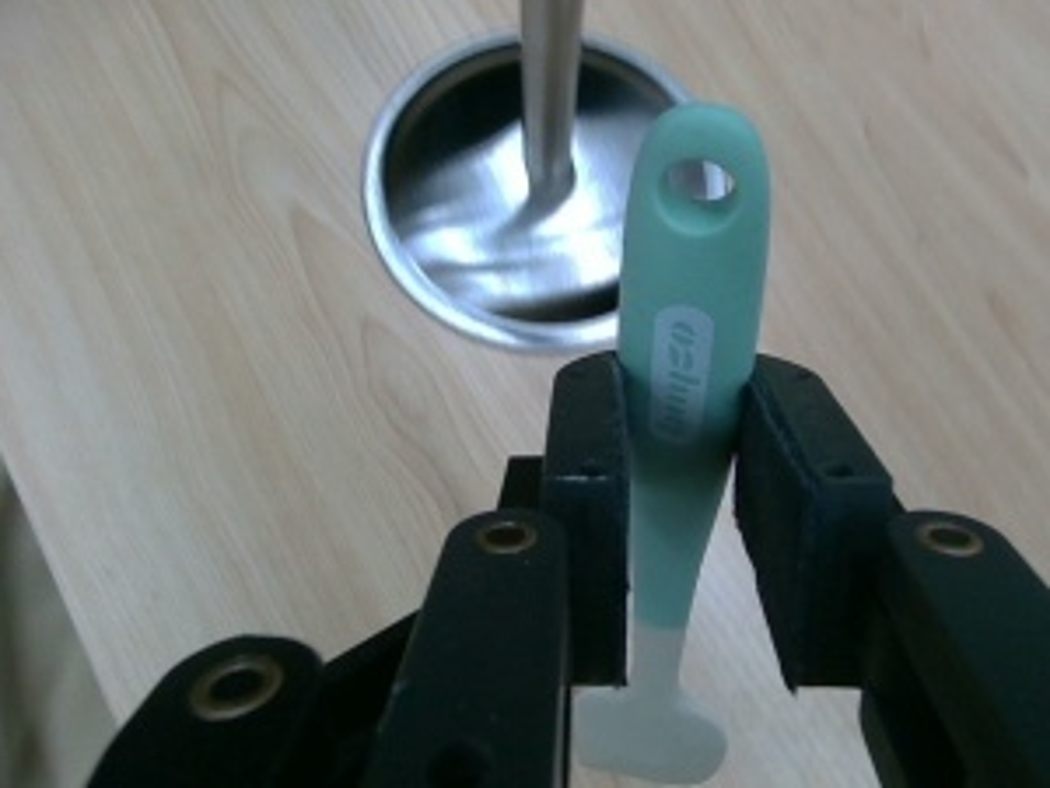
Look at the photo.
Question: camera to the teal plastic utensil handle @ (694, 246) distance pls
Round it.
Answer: 9cm

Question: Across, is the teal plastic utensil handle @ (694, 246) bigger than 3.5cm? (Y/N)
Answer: N

